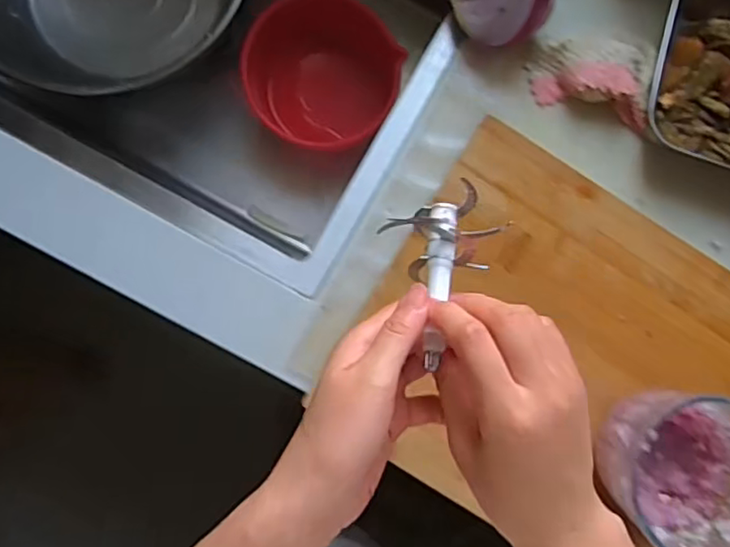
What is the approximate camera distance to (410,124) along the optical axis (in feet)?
1.853

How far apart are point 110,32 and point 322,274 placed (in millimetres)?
441

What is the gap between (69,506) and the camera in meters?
1.437

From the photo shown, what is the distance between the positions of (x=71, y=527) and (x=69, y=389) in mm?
294

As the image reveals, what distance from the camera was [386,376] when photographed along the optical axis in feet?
1.020

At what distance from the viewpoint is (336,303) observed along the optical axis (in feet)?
1.827

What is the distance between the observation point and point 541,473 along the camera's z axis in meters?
0.303

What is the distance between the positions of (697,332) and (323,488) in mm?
396

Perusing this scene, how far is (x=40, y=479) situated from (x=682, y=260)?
1.327 meters

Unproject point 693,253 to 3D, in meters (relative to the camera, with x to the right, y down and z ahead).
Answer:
(0.305, -0.019, 0.551)

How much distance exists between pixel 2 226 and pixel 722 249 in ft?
2.073

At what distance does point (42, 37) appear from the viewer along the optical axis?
0.762m

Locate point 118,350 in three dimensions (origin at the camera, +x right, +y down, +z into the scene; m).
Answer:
(-0.503, 0.153, 1.422)

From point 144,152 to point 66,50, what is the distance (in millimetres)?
148

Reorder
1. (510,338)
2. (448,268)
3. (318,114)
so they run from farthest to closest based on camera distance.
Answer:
(318,114) → (448,268) → (510,338)

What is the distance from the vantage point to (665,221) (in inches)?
22.05

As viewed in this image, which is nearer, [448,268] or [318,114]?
[448,268]

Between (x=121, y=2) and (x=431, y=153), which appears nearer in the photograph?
(x=431, y=153)

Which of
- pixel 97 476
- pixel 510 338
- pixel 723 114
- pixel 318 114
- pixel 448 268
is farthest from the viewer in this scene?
pixel 97 476

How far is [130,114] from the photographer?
0.775 metres

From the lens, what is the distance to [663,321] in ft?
1.773

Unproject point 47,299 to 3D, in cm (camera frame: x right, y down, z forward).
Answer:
(-59.9, 4.4, 132.1)

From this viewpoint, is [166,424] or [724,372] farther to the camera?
[166,424]
